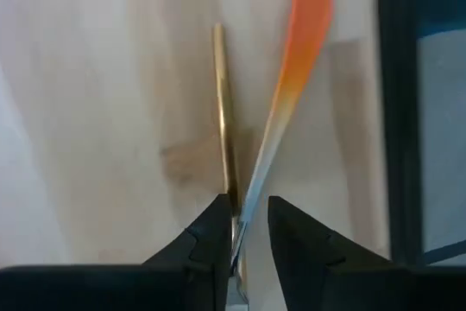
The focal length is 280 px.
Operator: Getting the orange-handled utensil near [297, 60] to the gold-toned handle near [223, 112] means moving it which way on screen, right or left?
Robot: left
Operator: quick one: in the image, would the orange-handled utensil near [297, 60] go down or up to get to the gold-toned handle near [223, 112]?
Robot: down
